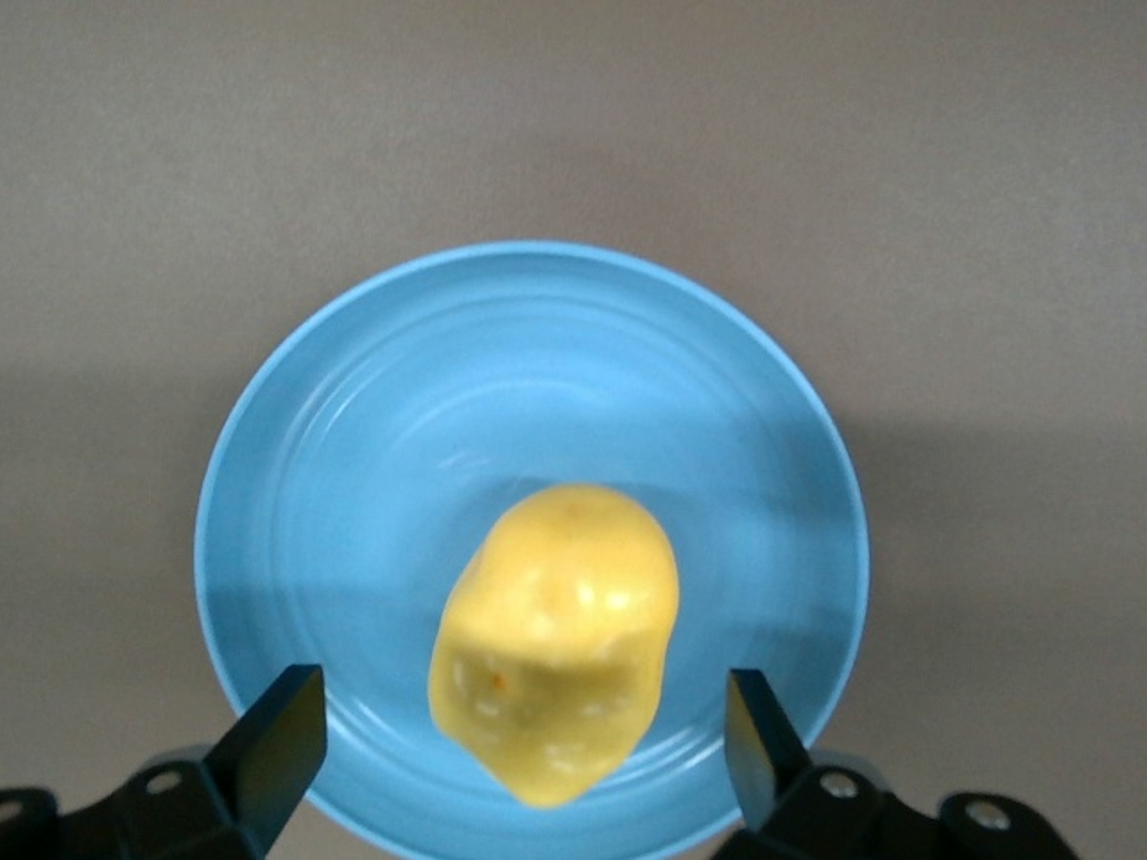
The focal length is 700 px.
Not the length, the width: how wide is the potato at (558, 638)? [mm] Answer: 66 mm, roughly.
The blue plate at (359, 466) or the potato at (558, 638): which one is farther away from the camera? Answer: The blue plate lies farther out.
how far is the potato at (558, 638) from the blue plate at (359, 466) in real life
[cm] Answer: 8.4 cm
